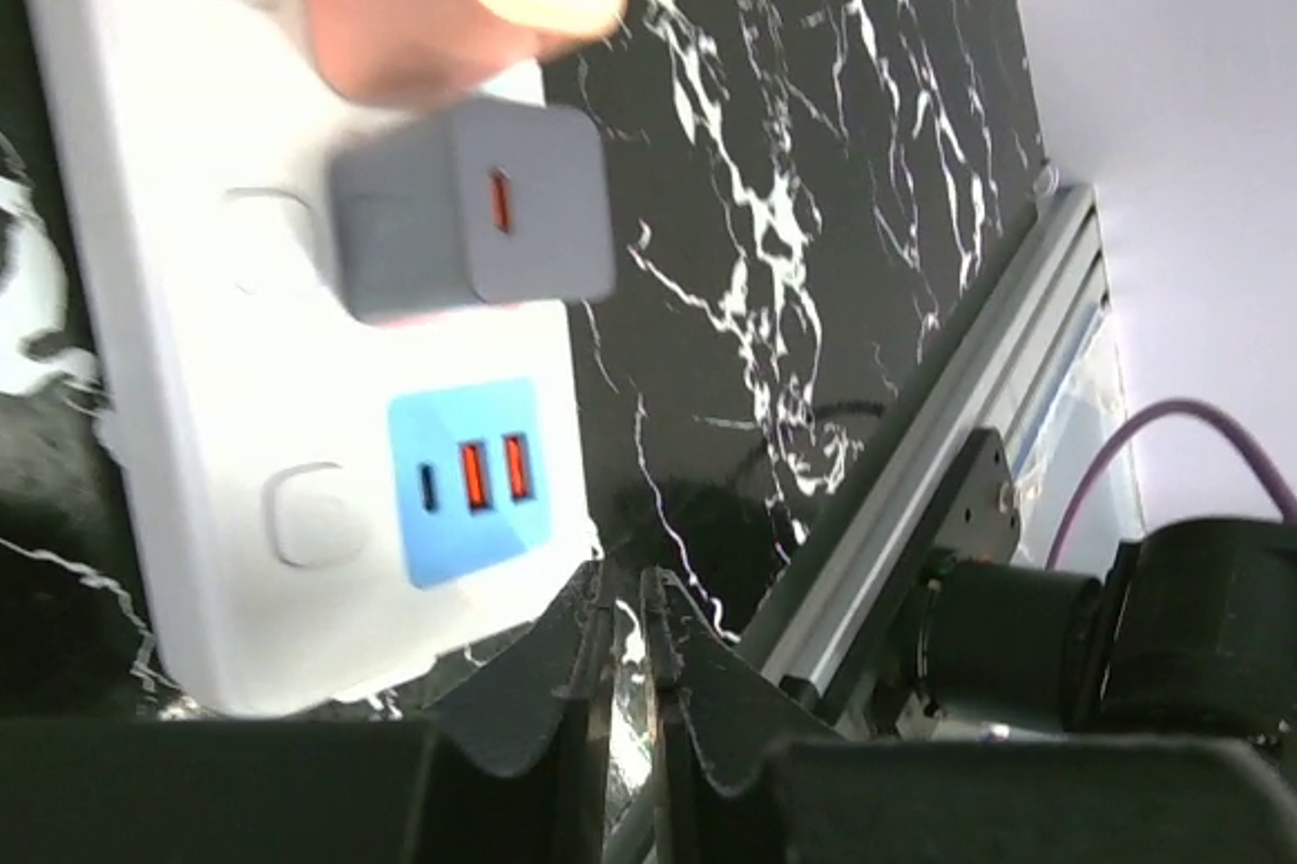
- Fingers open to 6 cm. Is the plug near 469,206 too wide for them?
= No.
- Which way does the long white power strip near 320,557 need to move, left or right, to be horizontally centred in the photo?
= right
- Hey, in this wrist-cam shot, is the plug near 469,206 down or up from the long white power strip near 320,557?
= up
